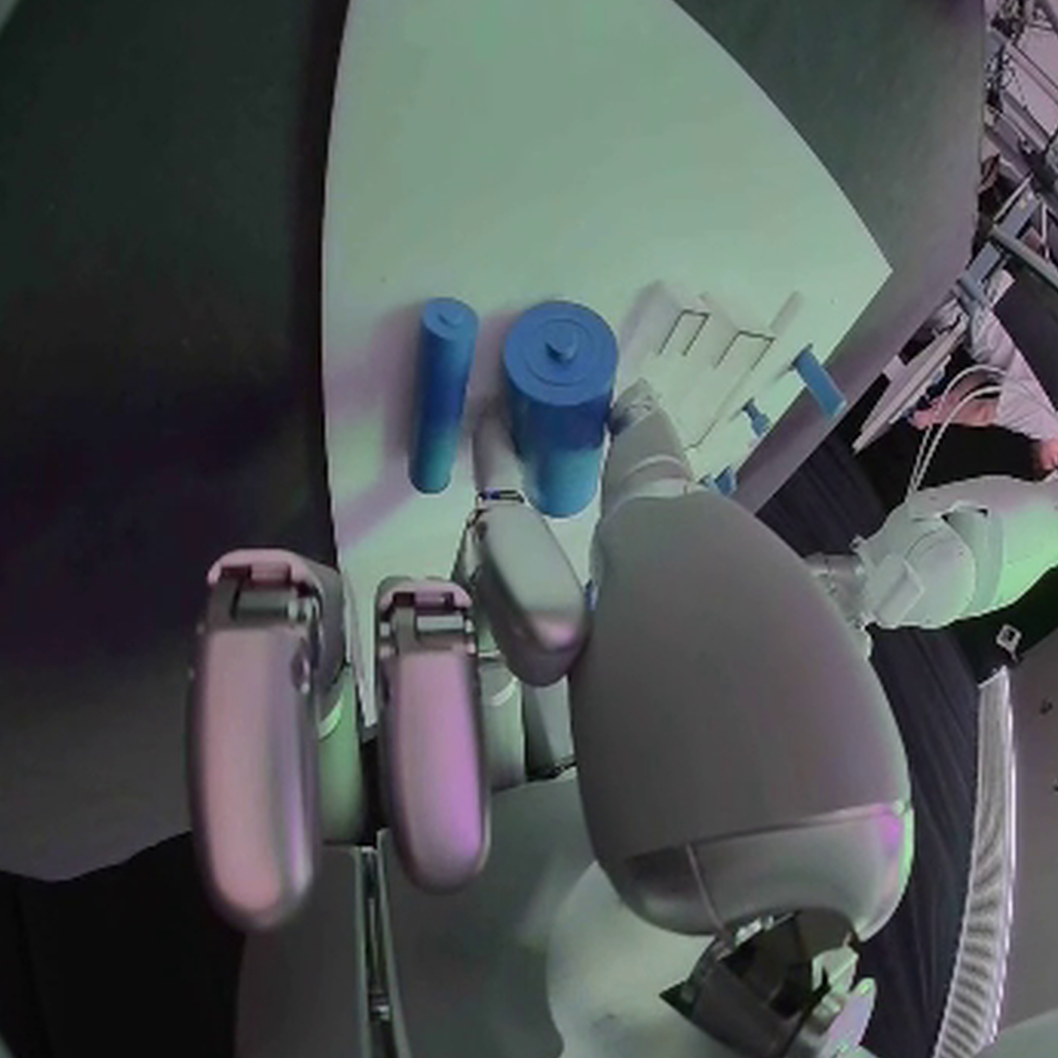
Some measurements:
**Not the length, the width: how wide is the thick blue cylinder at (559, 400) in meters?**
0.029m.

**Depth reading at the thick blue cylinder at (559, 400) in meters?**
0.108m.

